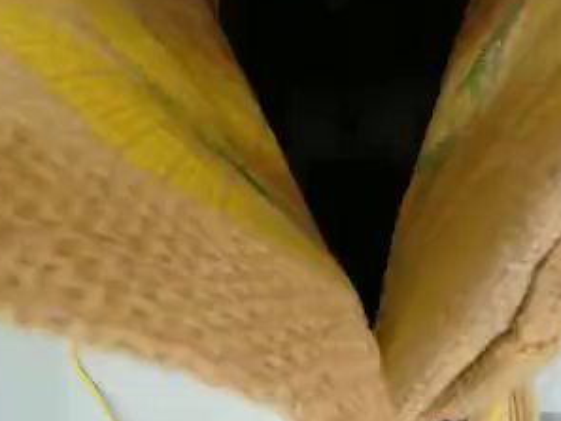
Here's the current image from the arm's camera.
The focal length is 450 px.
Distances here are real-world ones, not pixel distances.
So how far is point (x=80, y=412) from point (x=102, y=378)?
around 11.6 centimeters
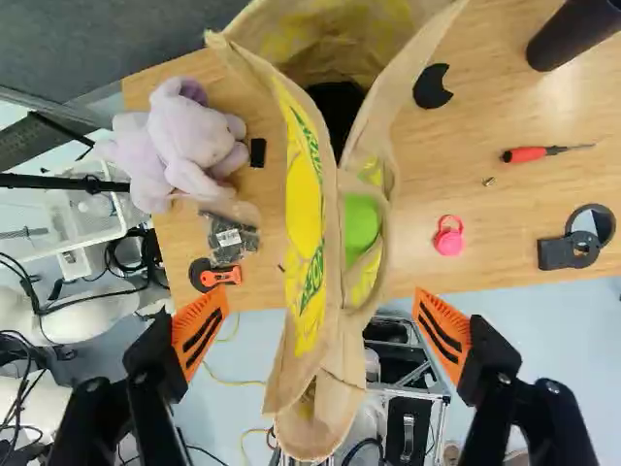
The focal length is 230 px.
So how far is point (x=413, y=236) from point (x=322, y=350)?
around 34.5 centimeters
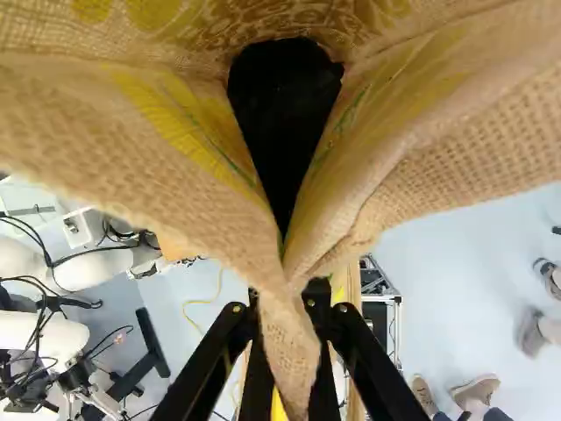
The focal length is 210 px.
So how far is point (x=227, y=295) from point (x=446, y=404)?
around 166.4 centimeters
